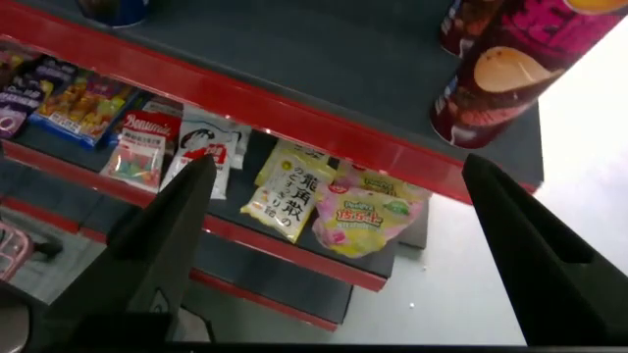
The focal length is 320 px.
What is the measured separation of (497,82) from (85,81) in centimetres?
85.7

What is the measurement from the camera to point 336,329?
1015 mm

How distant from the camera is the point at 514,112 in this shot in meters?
0.25

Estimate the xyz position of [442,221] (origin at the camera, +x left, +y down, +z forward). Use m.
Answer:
(-0.513, 0.170, 1.298)

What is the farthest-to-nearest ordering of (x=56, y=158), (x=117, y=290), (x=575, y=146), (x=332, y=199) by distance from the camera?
(x=575, y=146) → (x=56, y=158) → (x=332, y=199) → (x=117, y=290)

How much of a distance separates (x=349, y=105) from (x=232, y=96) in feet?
0.37

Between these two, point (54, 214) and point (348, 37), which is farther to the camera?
point (54, 214)

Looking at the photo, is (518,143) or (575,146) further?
(575,146)

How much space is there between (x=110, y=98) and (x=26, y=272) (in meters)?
0.71

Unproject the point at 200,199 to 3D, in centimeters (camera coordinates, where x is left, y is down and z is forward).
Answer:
(3.8, 0.7, 10.7)

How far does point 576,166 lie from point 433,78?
1604mm

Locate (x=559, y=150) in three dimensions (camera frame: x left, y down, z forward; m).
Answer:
(-1.168, -0.137, 1.533)

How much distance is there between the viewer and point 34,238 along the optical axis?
41.38 inches

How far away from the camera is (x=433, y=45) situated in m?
0.37

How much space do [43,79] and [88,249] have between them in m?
0.57

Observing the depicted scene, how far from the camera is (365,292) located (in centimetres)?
114.0

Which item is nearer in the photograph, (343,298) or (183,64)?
(183,64)

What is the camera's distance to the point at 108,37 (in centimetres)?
30.7

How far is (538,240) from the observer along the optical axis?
0.08 m

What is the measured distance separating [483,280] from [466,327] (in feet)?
0.61

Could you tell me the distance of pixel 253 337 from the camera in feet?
3.41

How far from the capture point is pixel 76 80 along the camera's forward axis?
2.454 feet

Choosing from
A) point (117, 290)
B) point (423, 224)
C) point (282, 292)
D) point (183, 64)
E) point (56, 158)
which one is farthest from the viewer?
point (423, 224)
